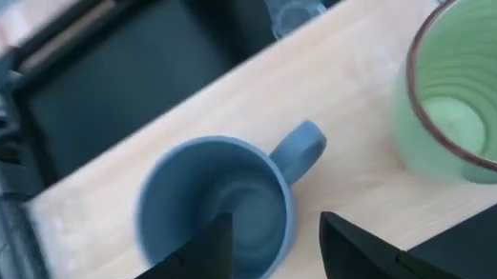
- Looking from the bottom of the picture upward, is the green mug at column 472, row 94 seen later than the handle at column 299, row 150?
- Yes
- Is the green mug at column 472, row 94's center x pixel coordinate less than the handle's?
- No
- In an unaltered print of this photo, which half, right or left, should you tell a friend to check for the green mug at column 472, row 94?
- Right
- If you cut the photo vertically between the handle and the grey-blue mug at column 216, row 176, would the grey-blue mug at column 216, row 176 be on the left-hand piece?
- Yes
